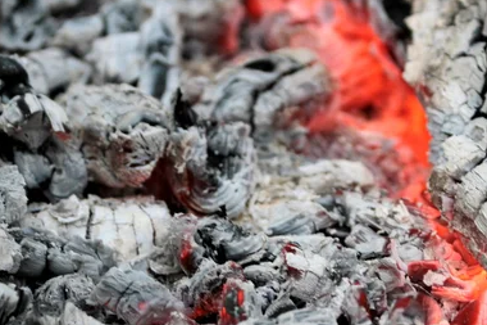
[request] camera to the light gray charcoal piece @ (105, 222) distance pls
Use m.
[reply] ~0.464 m
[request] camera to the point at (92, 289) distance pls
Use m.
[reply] ~0.429 m
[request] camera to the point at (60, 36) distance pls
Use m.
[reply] ~0.551 m
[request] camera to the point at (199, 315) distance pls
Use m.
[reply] ~0.431 m
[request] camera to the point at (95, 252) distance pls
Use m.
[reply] ~0.449 m
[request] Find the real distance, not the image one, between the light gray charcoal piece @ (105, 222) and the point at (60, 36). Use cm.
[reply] ~13.1 cm
